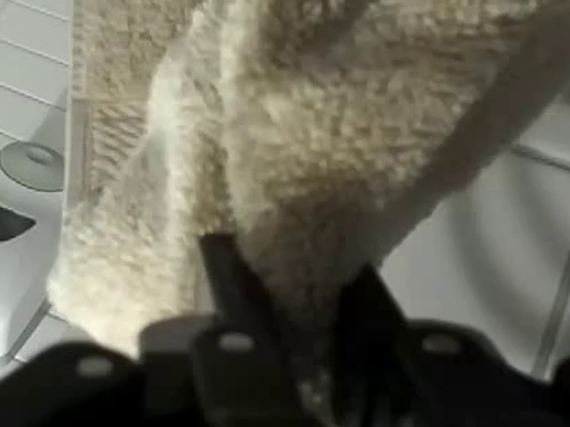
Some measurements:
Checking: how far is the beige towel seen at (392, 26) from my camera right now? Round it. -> It's 0.14 meters away.
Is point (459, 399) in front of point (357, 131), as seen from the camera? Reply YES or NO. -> YES
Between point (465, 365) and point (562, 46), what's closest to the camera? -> Closer: point (465, 365)
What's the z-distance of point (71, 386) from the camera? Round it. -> It's about 0.11 meters away.
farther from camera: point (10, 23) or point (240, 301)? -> Point (10, 23) is farther.
